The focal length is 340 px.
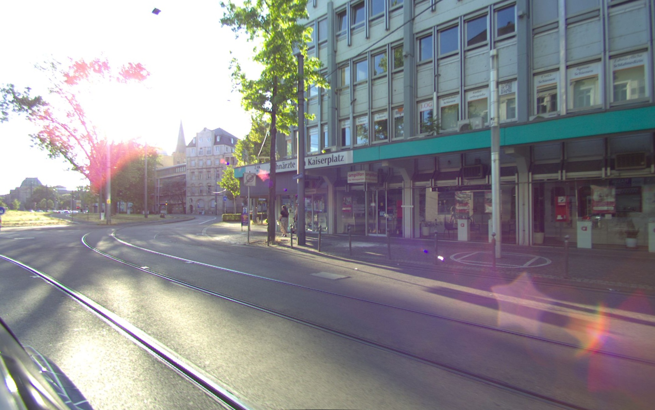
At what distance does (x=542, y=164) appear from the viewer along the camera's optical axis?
1241cm

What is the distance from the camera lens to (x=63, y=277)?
8465 millimetres

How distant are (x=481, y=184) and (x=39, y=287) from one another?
13.8 m

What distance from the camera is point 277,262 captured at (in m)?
11.8

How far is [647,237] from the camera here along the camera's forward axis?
11824 millimetres

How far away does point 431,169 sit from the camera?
15.3 m

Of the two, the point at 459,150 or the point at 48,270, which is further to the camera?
the point at 459,150

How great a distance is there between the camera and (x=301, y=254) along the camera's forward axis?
1386 cm

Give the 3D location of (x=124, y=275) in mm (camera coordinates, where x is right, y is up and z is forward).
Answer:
(-5237, -1831, 8978)

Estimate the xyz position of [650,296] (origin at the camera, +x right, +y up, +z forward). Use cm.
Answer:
(630, -172, 654)

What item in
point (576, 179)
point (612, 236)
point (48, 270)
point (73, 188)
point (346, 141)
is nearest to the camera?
point (48, 270)

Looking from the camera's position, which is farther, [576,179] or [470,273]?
[576,179]

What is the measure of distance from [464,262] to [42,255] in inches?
606

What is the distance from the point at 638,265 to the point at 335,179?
12.7 metres

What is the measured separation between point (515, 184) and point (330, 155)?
8.57 metres

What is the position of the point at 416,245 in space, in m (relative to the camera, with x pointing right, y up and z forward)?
(4.31, -1.86, 15.62)

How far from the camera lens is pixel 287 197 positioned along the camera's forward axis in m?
17.9

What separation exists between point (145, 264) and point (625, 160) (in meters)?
15.3

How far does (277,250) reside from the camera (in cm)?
1513

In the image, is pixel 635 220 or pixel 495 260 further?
pixel 635 220

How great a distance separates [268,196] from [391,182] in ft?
22.2

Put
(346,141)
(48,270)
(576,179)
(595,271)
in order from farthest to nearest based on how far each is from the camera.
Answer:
(346,141), (576,179), (48,270), (595,271)

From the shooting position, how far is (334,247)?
51.3ft
